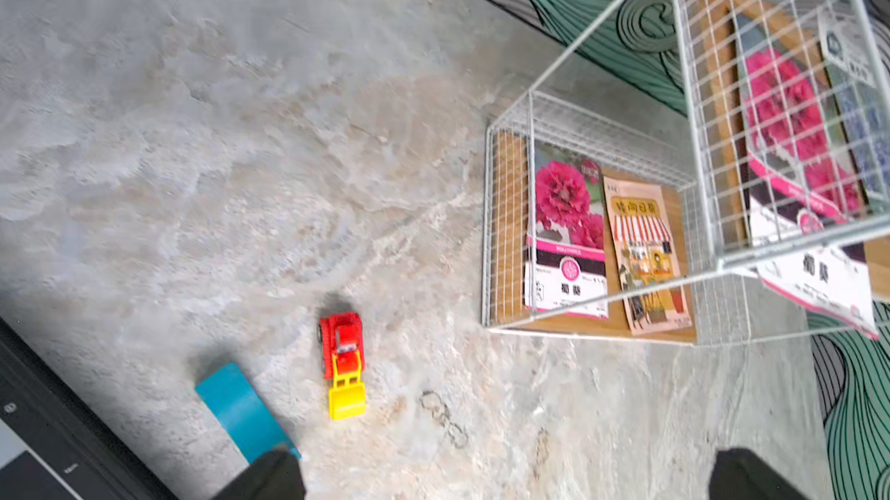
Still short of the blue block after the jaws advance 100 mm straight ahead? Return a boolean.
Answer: true
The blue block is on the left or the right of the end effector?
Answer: left
